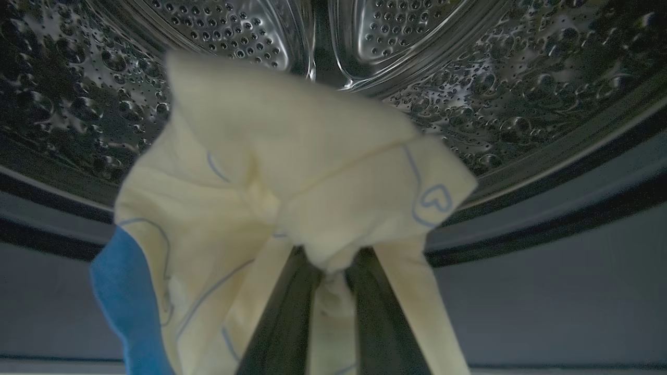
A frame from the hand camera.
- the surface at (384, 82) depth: 36.5 centimeters
